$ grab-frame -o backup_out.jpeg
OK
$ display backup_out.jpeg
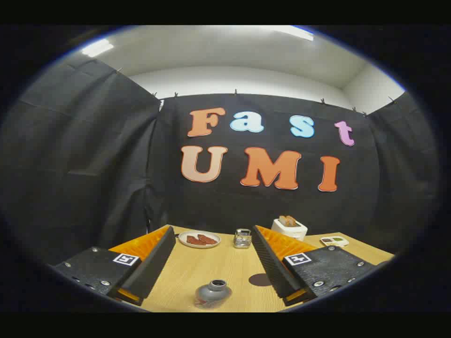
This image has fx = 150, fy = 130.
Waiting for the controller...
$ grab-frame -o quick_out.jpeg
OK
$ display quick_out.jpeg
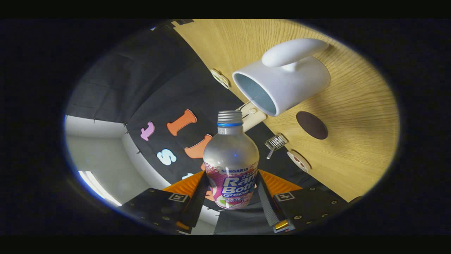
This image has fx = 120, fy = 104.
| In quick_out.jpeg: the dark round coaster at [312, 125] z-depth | 6.7 inches |
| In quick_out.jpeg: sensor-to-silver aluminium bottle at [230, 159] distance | 4.0 inches |
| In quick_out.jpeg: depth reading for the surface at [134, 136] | 36.7 inches |
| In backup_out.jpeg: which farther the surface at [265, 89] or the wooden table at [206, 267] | The surface at [265, 89] |
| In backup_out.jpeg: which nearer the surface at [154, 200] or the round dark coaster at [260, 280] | The round dark coaster at [260, 280] |
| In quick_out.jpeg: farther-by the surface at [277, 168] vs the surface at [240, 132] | 30.1 inches |
